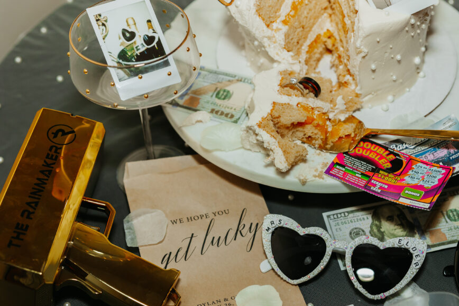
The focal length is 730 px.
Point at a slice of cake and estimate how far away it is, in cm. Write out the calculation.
Pixel: (297, 117)
Edges: (242, 126), (359, 107)
Apparent span = √((359 - 242)² + (126 - 107)²) = 119 px
Physical span ≈ 10.4 cm
Distance = focal length × physical span / apparent span = 730 × 10.4 / 119 = 63.8 cm
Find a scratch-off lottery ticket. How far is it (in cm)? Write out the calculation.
Pixel: (390, 175)
Edges: (333, 160), (443, 186)
Apparent span = √((443 - 333)² + (186 - 160)²) = 113 px
Physical span ≈ 9.7 cm
Distance = focal length × physical span / apparent span = 730 × 9.7 / 113 = 62.7 cm
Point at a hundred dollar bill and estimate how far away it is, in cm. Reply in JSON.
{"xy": [415, 220], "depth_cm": 66.3}
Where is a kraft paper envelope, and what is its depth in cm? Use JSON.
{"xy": [208, 247], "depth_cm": 64.9}
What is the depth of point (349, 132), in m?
0.64
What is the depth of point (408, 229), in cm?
65.8
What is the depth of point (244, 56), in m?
0.73
